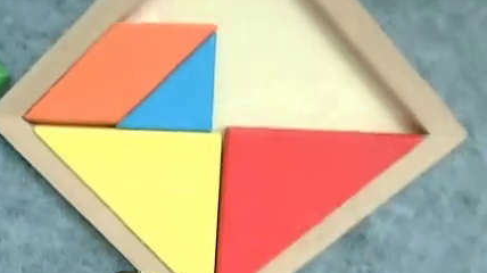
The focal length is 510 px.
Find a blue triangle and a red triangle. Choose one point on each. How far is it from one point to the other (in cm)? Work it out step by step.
Blue triangle: pixel (180, 104), depth ≈ 17.8 cm
Red triangle: pixel (287, 178), depth ≈ 18.2 cm
Offset in the image plane ≈ 4.6 cm
Depth offset = 18.2 - 17.8 = 0.4 cm
Straight-line distance = √(offset in the image plane² + depth offset²) = √(4.6² + 0.4²) = 4.6 cm
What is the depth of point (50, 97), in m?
0.181
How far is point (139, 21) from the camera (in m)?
0.178
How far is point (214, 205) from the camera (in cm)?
18.6
